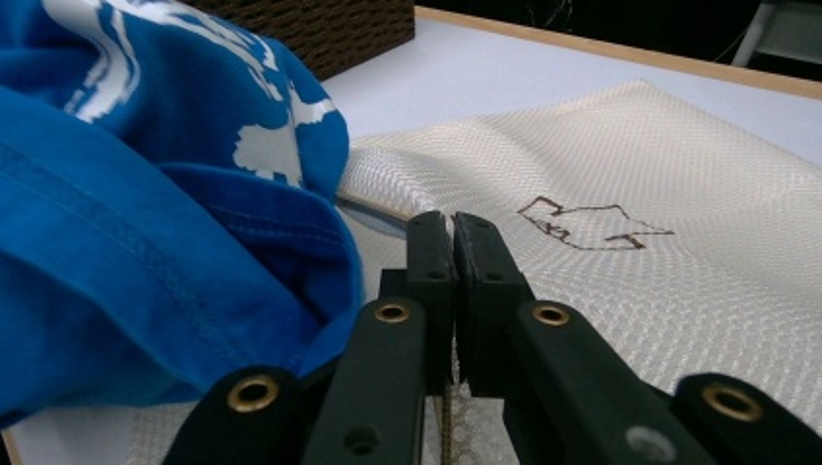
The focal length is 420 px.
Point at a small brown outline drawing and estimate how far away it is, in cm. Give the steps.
Pixel: (555, 231)
Edges: (527, 219), (666, 234)
Size in the image = sqrt((666 - 527)^2 + (234 - 219)^2) = 140 px
Physical size: about 7.5 cm
Distance = focal length * physical size / size in the image = 420 * 7.5 / 140 = 22.5 cm
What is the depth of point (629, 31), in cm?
141.7
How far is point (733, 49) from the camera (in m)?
1.414
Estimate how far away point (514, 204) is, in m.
0.253
